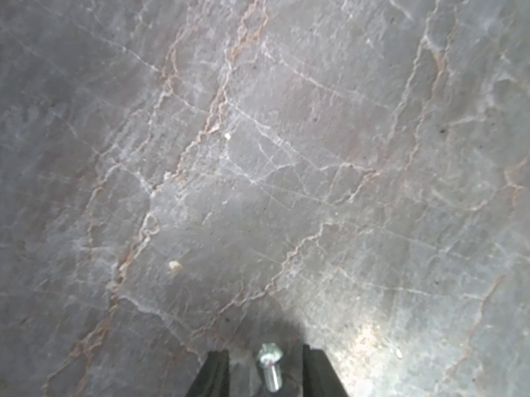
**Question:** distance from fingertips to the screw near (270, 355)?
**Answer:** About 0.6 cm

